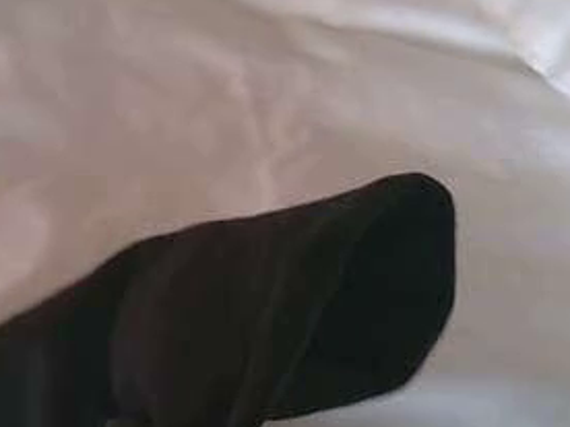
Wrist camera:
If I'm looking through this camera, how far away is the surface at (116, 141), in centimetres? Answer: About 44.6 cm
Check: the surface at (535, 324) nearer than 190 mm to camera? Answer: No
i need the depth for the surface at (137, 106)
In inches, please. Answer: About 18.4 in
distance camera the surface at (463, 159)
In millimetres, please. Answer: About 386 mm
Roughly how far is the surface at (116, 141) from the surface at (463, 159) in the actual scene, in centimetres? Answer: About 18.3 cm
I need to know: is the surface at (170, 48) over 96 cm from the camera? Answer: No
